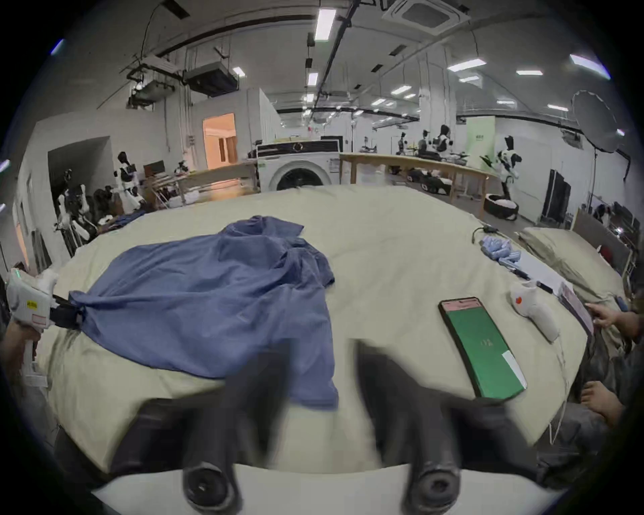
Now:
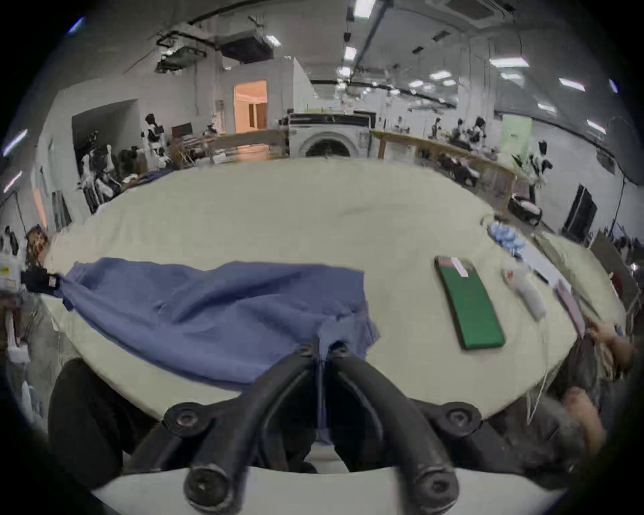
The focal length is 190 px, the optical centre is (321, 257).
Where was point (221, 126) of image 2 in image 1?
[192, 163]
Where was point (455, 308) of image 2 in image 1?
[472, 364]
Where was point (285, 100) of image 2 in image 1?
[254, 132]
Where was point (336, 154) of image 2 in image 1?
[308, 183]
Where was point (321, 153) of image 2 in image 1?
[292, 184]
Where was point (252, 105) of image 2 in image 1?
[221, 139]
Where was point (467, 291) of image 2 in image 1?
[480, 338]
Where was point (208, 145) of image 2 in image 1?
[179, 184]
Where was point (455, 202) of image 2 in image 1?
[441, 222]
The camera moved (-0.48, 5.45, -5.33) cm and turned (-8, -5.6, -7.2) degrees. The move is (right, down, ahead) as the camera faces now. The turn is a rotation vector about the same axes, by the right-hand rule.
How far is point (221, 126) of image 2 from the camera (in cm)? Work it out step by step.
In image 1: (192, 163)
Lens distortion: too large to triangulate
Depth ≈ 459.4 cm
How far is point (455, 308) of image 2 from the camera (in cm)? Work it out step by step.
In image 1: (472, 364)
Lens distortion: too large to triangulate
Depth ≈ 20.0 cm
